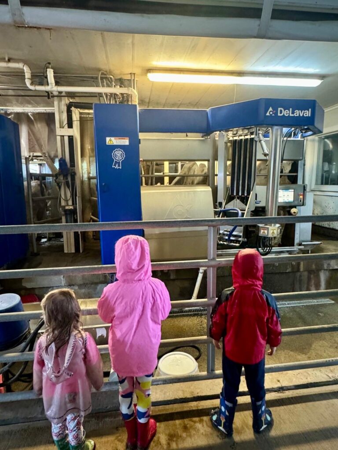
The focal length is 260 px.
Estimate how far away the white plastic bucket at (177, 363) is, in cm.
181.5
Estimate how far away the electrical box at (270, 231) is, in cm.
271.9
